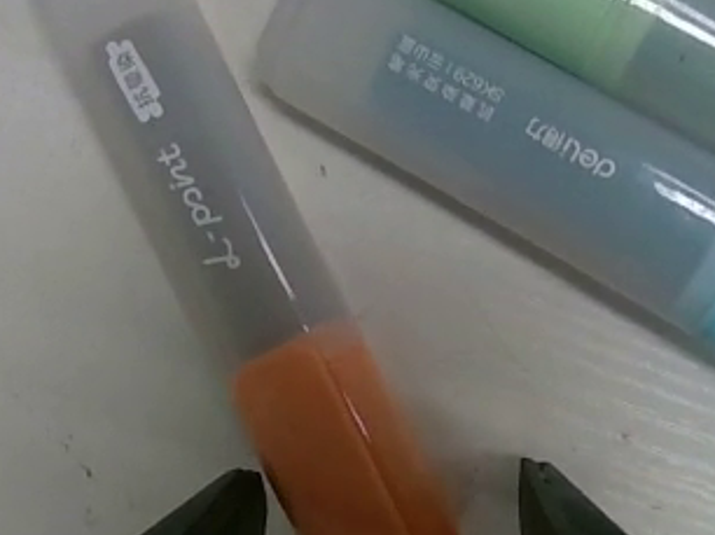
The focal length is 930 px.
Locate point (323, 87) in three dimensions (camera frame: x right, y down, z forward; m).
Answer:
(-0.005, -0.026, 0.142)

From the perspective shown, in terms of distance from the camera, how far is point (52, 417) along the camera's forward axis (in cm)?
16.4

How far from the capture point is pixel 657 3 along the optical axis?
0.12m

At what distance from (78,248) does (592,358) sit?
0.289ft

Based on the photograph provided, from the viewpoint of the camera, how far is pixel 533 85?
131mm

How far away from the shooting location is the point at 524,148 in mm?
131

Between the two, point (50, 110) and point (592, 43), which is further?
point (50, 110)

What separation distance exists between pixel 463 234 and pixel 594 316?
2.4 centimetres

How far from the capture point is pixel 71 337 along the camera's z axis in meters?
0.16

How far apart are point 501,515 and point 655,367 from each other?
35 mm

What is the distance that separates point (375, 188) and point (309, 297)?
0.02m

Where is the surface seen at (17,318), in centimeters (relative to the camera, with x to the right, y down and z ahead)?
(-5.9, 0.9, 16.4)

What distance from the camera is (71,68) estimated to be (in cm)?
16.1

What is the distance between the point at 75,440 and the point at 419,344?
0.06 metres

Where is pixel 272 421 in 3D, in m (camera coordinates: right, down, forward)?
(-0.013, 0.024, 0.143)

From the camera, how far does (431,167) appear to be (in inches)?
5.40

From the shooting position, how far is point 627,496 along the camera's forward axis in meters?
0.14

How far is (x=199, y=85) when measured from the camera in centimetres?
15.6

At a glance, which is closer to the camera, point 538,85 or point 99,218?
point 538,85

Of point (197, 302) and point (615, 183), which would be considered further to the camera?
point (197, 302)

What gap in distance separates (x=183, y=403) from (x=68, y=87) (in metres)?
0.06
